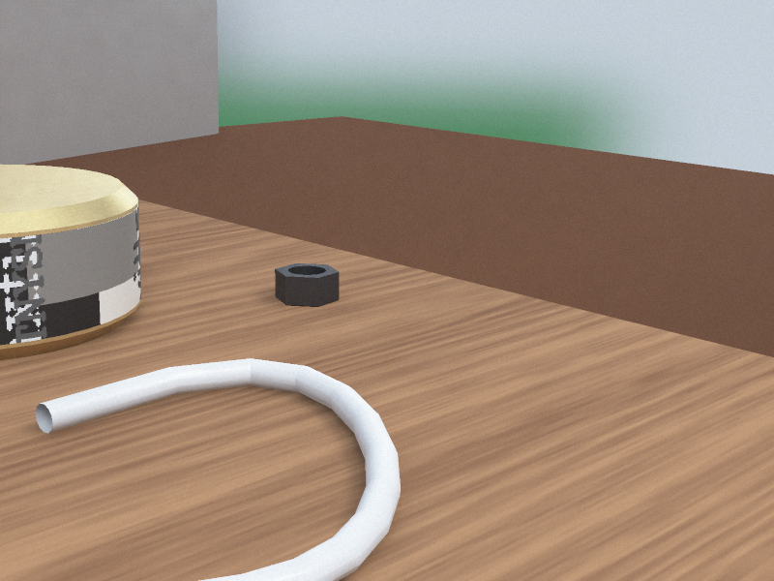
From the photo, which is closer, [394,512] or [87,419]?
[394,512]

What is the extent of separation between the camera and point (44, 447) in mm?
223

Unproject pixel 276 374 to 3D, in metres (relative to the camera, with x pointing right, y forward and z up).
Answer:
(-0.024, 0.255, -0.018)

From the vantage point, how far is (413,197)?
4.056 metres

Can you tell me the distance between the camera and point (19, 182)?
1.003 ft

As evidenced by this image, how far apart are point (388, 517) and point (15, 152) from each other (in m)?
4.607

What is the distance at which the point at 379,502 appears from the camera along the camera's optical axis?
0.620 feet

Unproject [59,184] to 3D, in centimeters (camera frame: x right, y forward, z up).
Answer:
(-8.6, 30.4, 2.8)

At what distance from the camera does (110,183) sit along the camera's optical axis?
0.307 metres

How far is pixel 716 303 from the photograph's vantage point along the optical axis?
2.755 meters

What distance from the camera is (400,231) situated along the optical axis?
11.404 feet

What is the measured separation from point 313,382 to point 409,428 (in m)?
0.025

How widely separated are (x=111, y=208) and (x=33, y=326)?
0.118 feet

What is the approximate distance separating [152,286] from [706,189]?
422.3 centimetres

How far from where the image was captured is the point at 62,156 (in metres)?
4.744

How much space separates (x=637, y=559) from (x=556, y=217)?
3614 mm

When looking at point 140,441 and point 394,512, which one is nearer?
point 394,512

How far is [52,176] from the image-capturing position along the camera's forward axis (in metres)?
0.316

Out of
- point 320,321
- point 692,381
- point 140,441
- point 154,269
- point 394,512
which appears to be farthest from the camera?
point 154,269

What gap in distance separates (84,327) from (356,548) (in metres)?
0.129

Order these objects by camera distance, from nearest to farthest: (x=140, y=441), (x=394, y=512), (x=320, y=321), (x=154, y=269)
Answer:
1. (x=394, y=512)
2. (x=140, y=441)
3. (x=320, y=321)
4. (x=154, y=269)

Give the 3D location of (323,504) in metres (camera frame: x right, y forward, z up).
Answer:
(-0.011, 0.201, -0.037)
